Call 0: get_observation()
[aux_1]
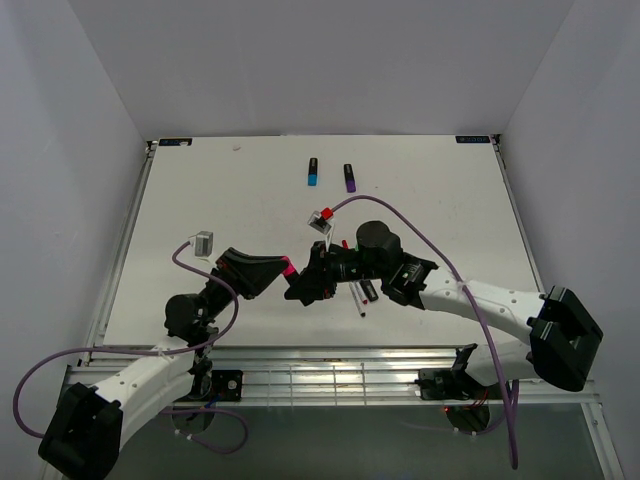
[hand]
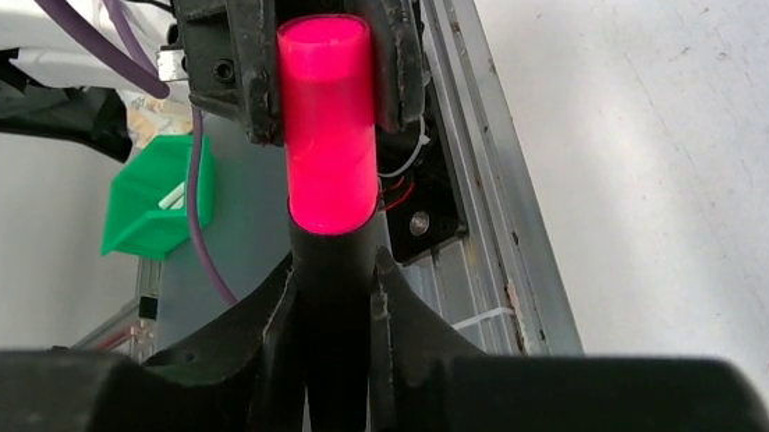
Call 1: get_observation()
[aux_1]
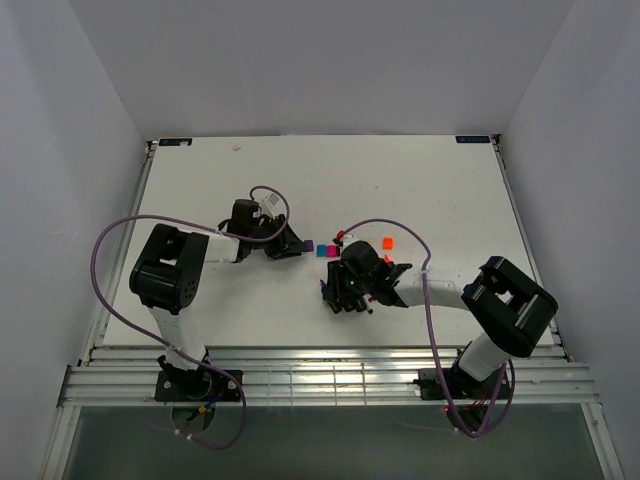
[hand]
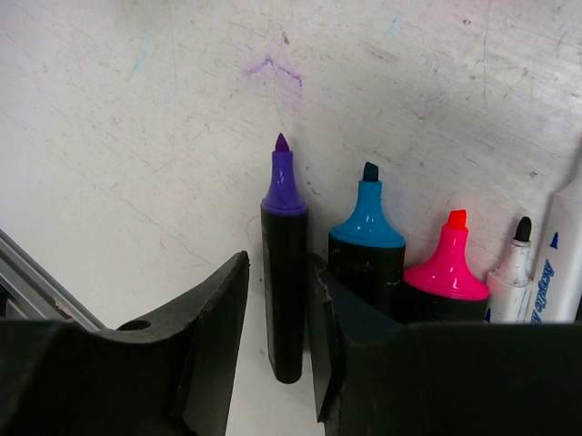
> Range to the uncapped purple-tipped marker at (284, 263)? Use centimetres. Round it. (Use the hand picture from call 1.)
13
